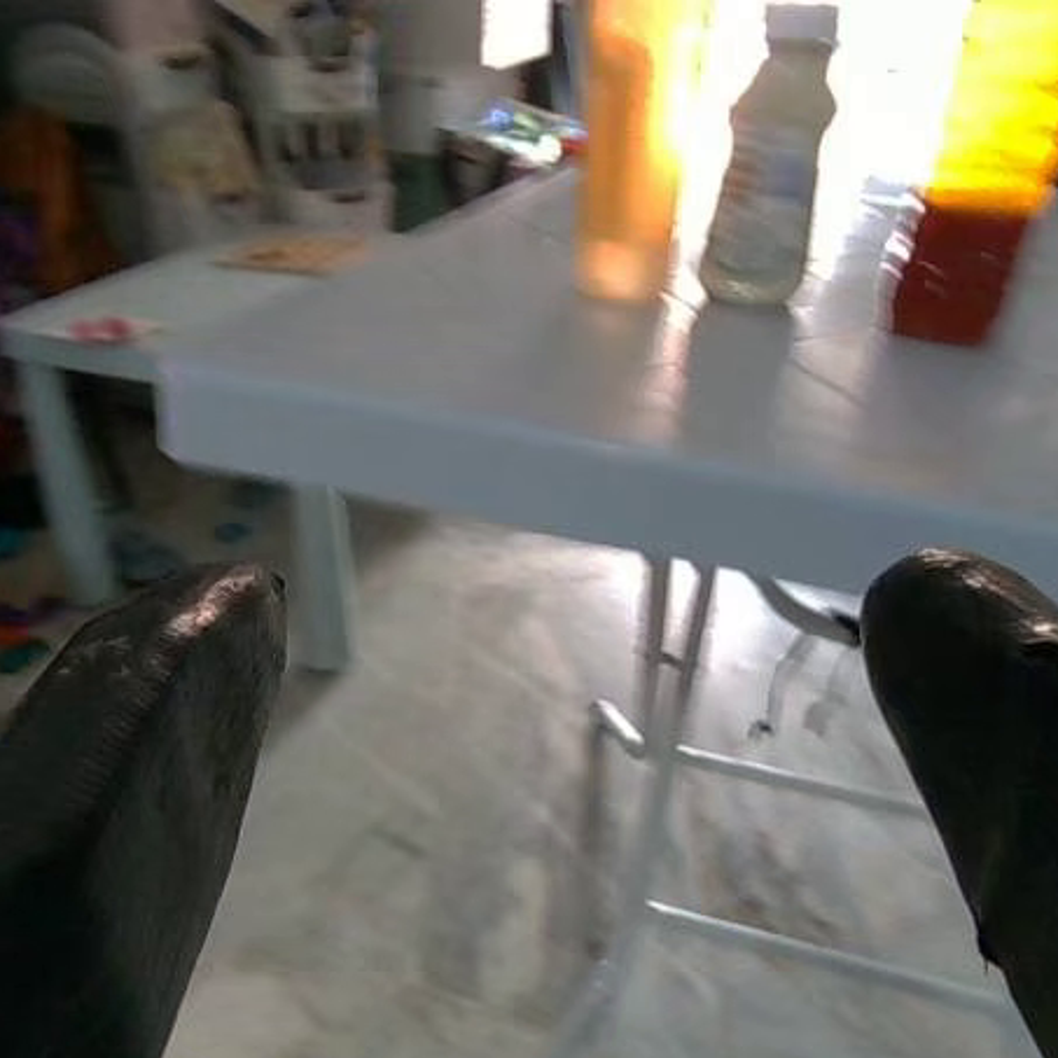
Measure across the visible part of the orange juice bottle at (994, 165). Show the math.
Real size ~ 5.0 cm
Opposite edges: (941, 151), (1053, 181)
Size in the image = sqrt((1053 - 941)**2 + (181 - 151)**2) = 116 px
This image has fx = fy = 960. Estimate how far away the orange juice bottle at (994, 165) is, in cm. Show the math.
Depth = focal length * real size / size in the image = 960 * 5.0 / 116 = 41.4 cm
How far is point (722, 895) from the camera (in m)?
1.063
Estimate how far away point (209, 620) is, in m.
0.081
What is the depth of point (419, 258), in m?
0.541
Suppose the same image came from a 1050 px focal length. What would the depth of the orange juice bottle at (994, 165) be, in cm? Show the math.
Depth = focal length * real size / size in the image = 1050 * 5.0 / 116 = 45.3 cm
